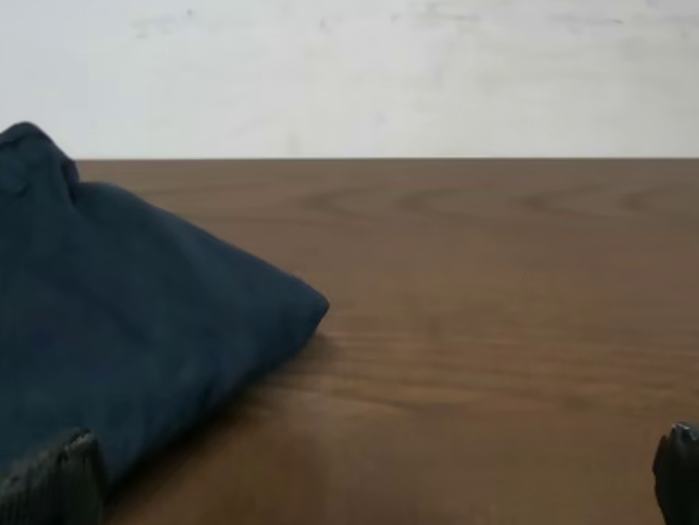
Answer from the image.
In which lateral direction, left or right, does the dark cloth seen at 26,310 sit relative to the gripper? left
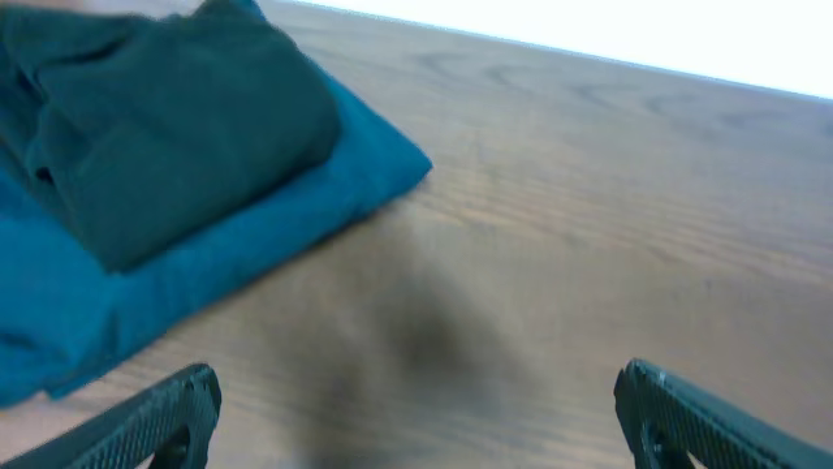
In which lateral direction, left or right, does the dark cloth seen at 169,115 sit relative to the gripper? left
